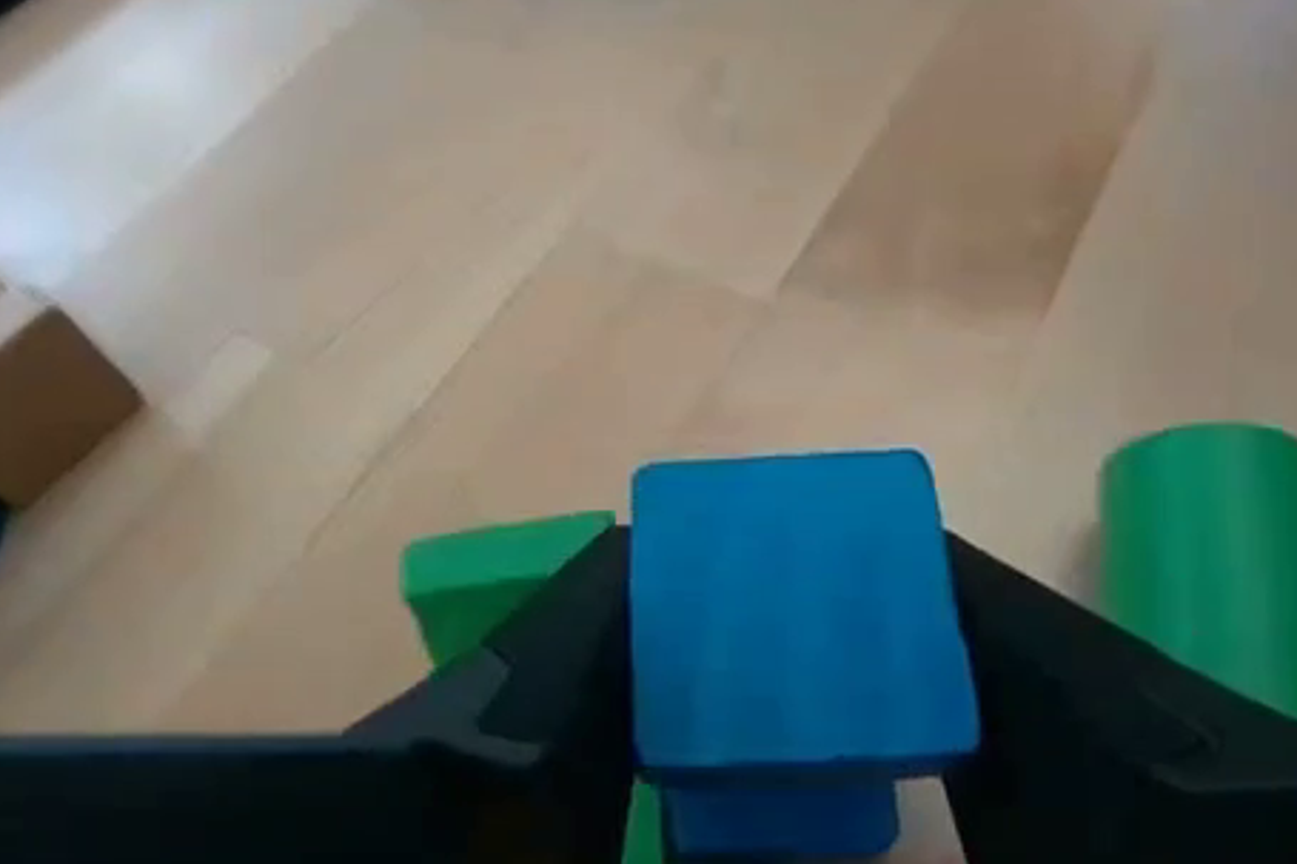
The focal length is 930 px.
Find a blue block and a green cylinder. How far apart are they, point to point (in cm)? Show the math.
Blue block: pixel (796, 645), depth ≈ 8.2 cm
Green cylinder: pixel (1227, 574), depth ≈ 11.4 cm
Offset in the image plane ≈ 5.8 cm
Depth offset = 11.4 - 8.2 = 3.2 cm
Total distance = √(offset in the image plane² + depth offset²) = √(5.8² + 3.2²) = 6.6 cm
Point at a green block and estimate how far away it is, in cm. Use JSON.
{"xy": [474, 568], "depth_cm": 12.2}
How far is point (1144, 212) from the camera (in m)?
0.184
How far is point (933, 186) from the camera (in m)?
0.192
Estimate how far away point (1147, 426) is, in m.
0.158
